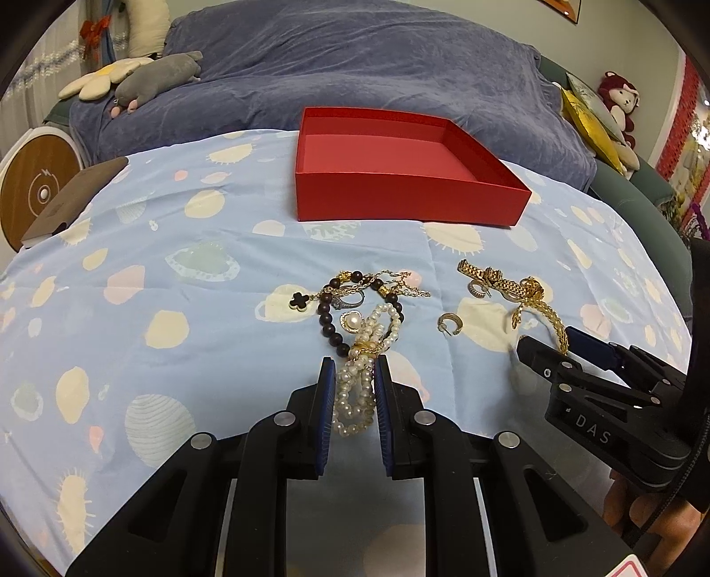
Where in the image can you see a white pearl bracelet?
(355, 391)

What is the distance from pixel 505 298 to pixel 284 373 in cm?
18.1

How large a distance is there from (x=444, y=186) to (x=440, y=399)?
6.94 inches

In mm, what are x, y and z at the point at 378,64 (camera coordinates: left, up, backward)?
(-91, 963, -827)

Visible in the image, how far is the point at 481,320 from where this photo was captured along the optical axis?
19.0 centimetres

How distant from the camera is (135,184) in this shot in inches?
10.34

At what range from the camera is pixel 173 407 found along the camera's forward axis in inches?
4.92

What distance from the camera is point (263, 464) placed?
55 millimetres

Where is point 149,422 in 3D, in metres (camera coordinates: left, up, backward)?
(0.122, -0.073, -0.115)

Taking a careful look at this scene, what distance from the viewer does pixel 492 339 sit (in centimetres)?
18.1

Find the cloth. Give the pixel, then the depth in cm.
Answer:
(177,310), 16.4 cm

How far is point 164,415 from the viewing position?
0.395ft

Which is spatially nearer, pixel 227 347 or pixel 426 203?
pixel 227 347

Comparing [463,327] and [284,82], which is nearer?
[463,327]

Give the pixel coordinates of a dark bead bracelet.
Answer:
(328, 323)

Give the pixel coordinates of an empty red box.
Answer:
(399, 195)

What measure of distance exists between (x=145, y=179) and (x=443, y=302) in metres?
0.403

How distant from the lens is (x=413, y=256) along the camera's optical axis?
0.733ft

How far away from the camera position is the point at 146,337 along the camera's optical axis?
0.484 ft

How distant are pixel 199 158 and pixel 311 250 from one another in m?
0.260

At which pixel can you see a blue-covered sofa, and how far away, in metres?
(355, 66), 0.825 metres

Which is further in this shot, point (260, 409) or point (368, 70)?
point (368, 70)
